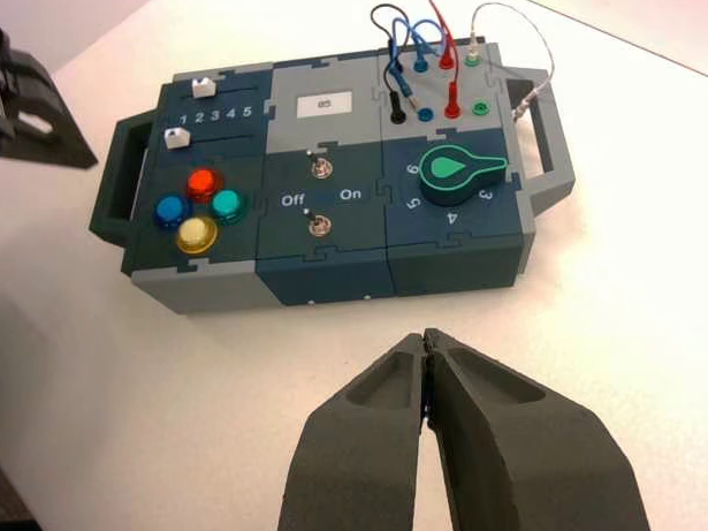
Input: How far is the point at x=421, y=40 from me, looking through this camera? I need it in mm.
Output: 430 millimeters.
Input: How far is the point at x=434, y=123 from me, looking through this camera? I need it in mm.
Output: 403 millimeters.
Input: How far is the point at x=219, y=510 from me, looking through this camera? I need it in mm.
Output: 387 millimeters.
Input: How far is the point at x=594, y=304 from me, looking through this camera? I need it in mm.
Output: 392 millimeters.
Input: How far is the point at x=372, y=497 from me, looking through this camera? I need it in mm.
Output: 70 millimeters.
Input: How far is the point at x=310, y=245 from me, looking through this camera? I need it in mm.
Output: 373 millimeters.
